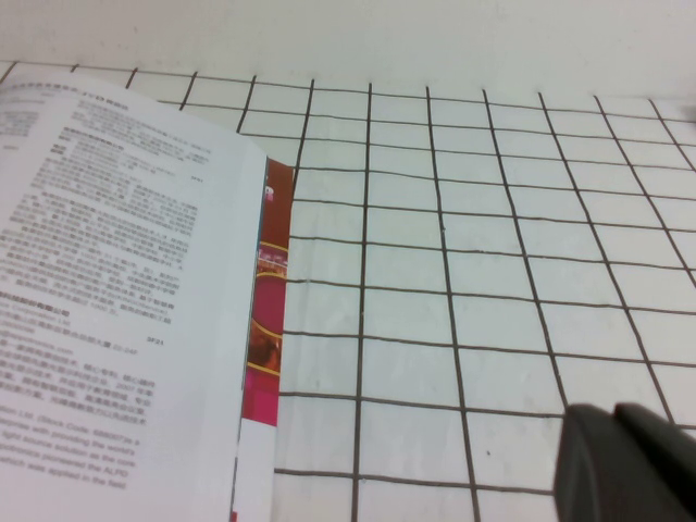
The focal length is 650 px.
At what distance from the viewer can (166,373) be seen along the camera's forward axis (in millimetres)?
285

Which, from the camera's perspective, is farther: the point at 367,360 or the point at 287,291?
the point at 287,291

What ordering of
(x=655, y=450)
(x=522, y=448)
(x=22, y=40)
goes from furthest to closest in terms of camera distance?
(x=22, y=40) → (x=522, y=448) → (x=655, y=450)

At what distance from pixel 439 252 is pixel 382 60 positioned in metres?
0.226

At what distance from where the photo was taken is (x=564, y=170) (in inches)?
18.56

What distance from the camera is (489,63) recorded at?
54.3 centimetres

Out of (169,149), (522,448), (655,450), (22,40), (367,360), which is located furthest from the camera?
(22,40)

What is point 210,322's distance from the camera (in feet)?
1.017

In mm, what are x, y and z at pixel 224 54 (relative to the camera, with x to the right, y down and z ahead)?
(-97, -184, 539)

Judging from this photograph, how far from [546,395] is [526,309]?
2.36 inches

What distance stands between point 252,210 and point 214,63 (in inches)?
8.60

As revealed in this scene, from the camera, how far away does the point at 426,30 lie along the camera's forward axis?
525mm

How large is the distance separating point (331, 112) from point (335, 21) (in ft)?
0.242

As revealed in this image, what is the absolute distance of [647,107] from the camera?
0.556m

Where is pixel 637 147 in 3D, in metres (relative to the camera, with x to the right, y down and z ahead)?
(0.226, -0.100, 0.504)

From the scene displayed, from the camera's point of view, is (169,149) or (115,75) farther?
(115,75)

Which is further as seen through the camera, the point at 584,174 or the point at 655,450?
the point at 584,174

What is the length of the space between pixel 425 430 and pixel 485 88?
0.362 metres

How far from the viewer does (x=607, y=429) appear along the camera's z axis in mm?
97

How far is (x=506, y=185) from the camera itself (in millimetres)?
451

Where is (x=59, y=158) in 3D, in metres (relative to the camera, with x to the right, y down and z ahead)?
(-0.154, -0.065, 0.358)

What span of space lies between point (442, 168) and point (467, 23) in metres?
0.140

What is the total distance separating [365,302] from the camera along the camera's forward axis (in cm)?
35.0
